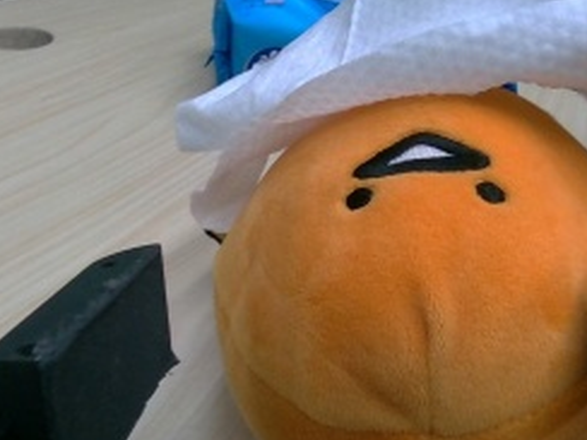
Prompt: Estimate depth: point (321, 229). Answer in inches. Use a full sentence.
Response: Point (321, 229) appears at a camera distance of 4.2 inches.

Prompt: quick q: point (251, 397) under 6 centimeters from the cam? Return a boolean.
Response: False

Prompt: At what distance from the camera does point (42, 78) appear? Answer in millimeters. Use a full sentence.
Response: In camera coordinates, point (42, 78) has a depth of 364 millimeters.

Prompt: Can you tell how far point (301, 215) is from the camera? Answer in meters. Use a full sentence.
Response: Along the camera's viewing axis, point (301, 215) is 0.099 meters out.

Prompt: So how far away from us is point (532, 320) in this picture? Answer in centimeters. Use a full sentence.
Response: Seen from the camera, point (532, 320) lies at a depth of 9.8 centimeters.

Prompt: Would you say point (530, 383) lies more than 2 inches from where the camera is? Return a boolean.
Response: True

